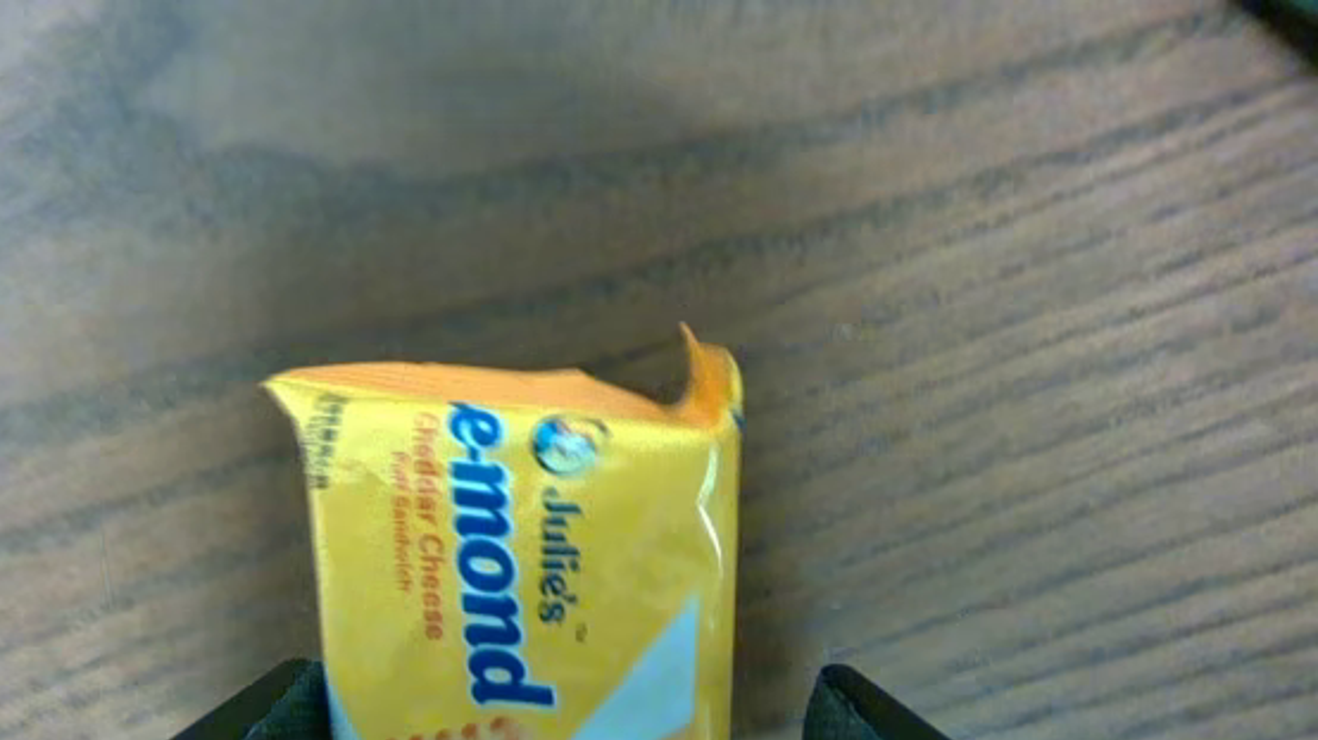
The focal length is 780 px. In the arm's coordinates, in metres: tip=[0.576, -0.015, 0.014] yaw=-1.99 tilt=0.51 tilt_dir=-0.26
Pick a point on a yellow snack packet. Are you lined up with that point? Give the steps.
Yellow snack packet: pixel (522, 491)
Spot straight below the gripper: (554, 703)
Offset right in the picture ≈ -0.002 m
Offset up in the picture ≈ 0.026 m
Picture right, in the arm's axes = (cos(yaw), sin(yaw)) = (cos(-1.99), sin(-1.99)) = (-0.407, -0.913)
Picture up, in the arm's axes = (-sin(yaw), cos(yaw)) = (0.913, -0.407)
Move = offset right × picture right + offset up × picture up = -0.002 × (-0.407, -0.913) + 0.026 × (0.913, -0.407) = (0.025, -0.009) m
New position = tip + move = (0.576, -0.015) + (0.025, -0.009) = (0.601, -0.024) m
Distance to move = √(0.025² + (-0.009)²) = 0.027 m
Lined up (within 0.02 m)? 0.027 ≥ 0.02, so no
